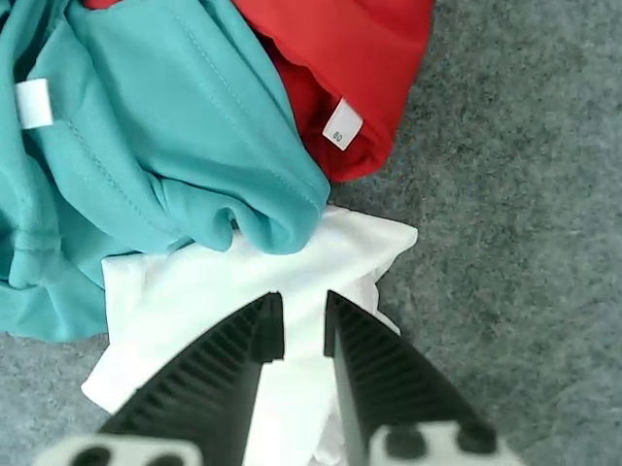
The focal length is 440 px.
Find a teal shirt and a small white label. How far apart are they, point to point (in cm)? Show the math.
Teal shirt: pixel (171, 148), depth ≈ 13.1 cm
Small white label: pixel (31, 92), depth ≈ 11.4 cm
Difference in the image plane ≈ 3.3 cm
Depth difference = 13.1 - 11.4 = 1.7 cm
Distance = √(difference in the image plane² + depth difference²) = √(3.3² + 1.7²) = 3.7 cm
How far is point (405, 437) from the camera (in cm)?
7.5
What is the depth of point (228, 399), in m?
0.088
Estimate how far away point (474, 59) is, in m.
0.177
